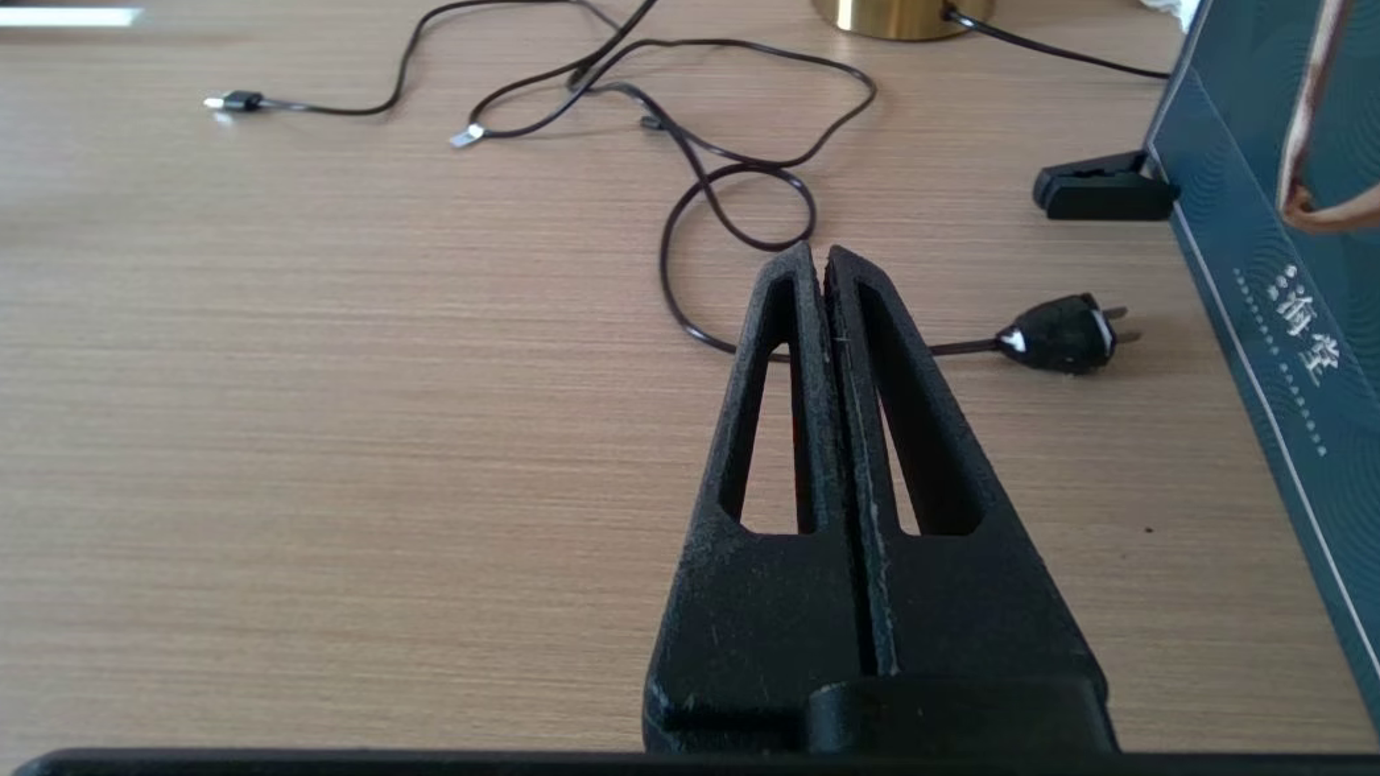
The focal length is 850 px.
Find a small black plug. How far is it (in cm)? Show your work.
Location: (1058, 338)
Opposite edges: (1050, 302), (1085, 372)
Span in the image = sqrt((1085 - 1050)^2 + (372 - 302)^2) = 78 px
Physical span: about 3.0 cm
Depth = focal length * physical span / span in the image = 850 * 3.0 / 78 = 32.7 cm
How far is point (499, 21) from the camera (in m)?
0.531
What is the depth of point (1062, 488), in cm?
30.5
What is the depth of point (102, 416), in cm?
33.1
